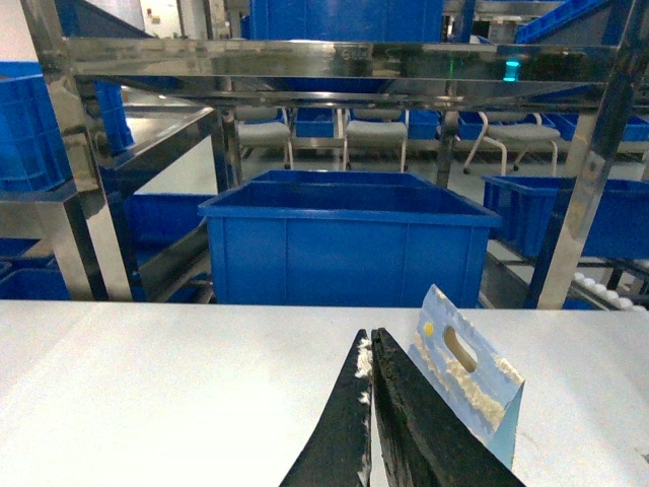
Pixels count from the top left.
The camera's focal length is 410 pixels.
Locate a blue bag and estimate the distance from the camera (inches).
<472, 374>, 13in
